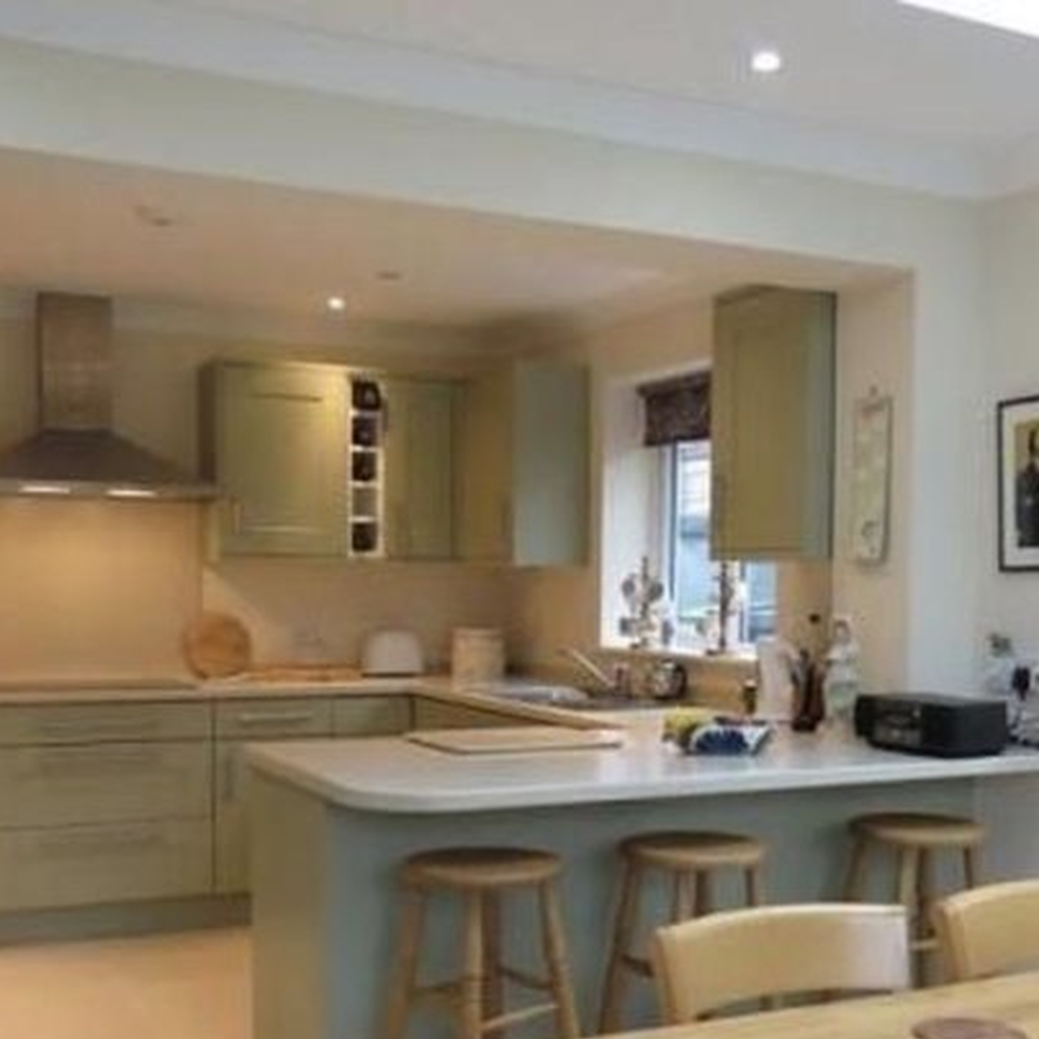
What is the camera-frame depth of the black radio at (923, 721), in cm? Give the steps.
Opposite edges: (853, 721), (1010, 730)
Real size across the line of sight: about 39.0 cm
Size in pixels = sqrt((1010 - 853)^2 + (730 - 721)^2) = 157 px
Focal length: about 1460 px
Distance = focal length * real size / size in pixels = 1460 * 39.0 / 157 = 362.7 cm
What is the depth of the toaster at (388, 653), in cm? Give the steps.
Opposite edges: (361, 653), (424, 653)
Real size across the line of sight: about 26.6 cm
Size in pixels = 424 - 361 = 63 px
Distance = focal length * real size / size in pixels = 1460 * 26.6 / 63 = 616.4 cm
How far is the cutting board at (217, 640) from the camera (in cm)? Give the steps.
Opposite edges: (180, 644), (253, 644)
Real size across the line of sight: about 29.7 cm
Size in pixels = 253 - 180 = 73 px
Distance = focal length * real size / size in pixels = 1460 * 29.7 / 73 = 594.0 cm
